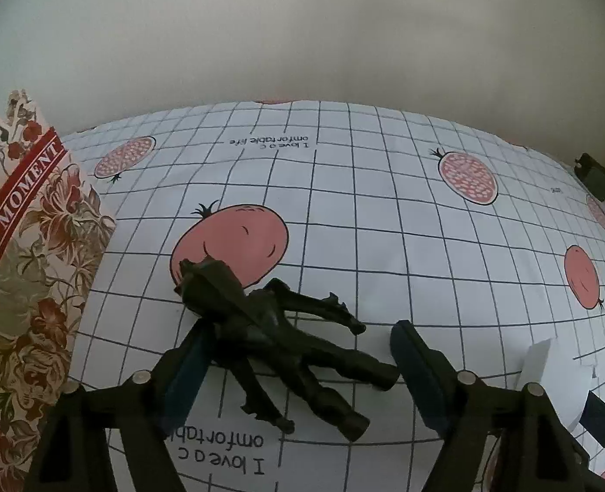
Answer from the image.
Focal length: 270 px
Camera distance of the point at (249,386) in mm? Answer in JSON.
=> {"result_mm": 100}
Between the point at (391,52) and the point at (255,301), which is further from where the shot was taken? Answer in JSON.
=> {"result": "point at (391,52)"}
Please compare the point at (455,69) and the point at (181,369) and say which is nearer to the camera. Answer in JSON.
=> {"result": "point at (181,369)"}
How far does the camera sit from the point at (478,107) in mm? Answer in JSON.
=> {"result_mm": 273}
